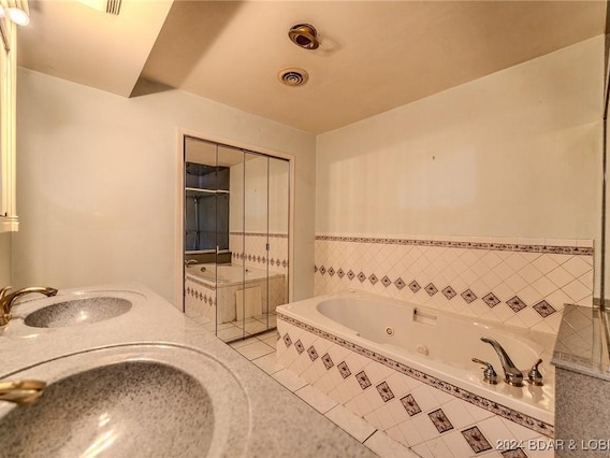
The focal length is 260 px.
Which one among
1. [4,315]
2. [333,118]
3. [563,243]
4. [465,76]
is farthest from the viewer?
[333,118]

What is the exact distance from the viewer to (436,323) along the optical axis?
2.03 metres

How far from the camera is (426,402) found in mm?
1344

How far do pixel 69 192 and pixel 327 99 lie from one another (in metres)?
2.07

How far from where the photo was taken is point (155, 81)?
206 centimetres

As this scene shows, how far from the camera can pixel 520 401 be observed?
1.07 meters

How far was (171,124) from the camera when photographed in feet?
7.03

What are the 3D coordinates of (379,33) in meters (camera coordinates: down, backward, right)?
(-1.15, -1.53, 0.44)

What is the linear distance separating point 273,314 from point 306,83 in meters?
2.44

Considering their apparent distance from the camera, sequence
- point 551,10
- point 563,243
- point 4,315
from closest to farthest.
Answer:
point 4,315 → point 551,10 → point 563,243

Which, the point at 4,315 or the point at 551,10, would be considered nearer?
the point at 4,315

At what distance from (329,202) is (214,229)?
1335 mm

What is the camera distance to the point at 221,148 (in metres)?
2.51

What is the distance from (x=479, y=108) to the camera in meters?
1.99

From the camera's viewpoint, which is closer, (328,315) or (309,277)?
(328,315)

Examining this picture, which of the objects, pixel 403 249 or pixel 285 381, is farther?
pixel 403 249

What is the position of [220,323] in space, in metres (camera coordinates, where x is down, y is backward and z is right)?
(0.98, -2.69, -0.88)

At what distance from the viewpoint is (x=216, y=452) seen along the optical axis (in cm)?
40

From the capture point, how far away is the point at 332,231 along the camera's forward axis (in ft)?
10.0

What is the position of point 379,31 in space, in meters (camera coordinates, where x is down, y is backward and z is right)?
(-1.15, -1.51, 0.43)

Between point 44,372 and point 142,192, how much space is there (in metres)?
1.67

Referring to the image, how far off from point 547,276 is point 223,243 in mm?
2714

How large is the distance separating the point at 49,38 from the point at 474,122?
8.90 ft
